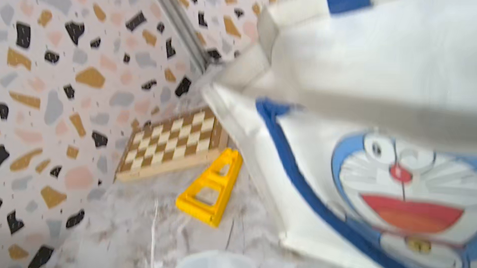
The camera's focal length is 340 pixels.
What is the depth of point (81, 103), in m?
0.736
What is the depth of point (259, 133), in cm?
32.6
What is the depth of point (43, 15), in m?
0.659
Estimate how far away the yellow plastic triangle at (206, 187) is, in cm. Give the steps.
True span ~ 11.3 cm
Edges: (195, 218), (220, 154)
Span in pixels = sqrt((220 - 195)**2 + (218 - 154)**2) = 69 px
Depth = focal length * true span / span in pixels = 340 * 11.3 / 69 = 55.7 cm
